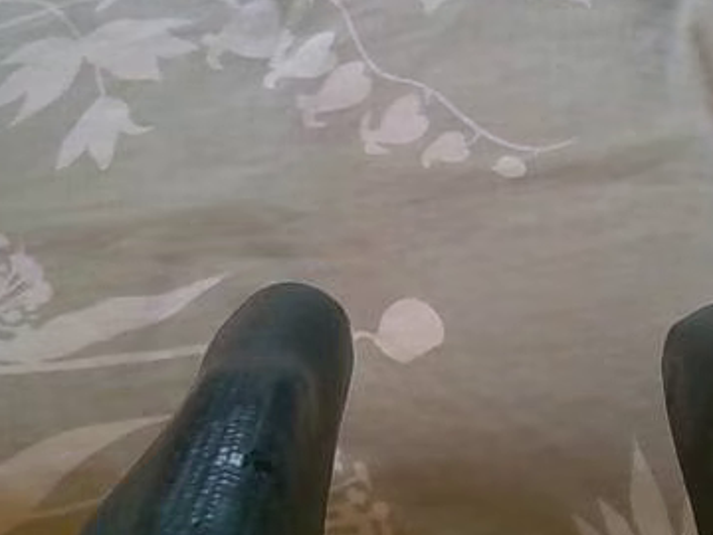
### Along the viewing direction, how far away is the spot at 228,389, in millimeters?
I'd estimate 72 mm.

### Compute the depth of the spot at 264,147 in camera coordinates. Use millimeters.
It's 281 mm away.

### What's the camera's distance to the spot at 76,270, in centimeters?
Roughly 27.5 cm from the viewpoint.

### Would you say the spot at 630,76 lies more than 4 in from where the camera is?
yes

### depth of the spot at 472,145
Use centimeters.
Its depth is about 26.7 cm.

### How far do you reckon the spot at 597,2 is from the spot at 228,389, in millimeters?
~255 mm

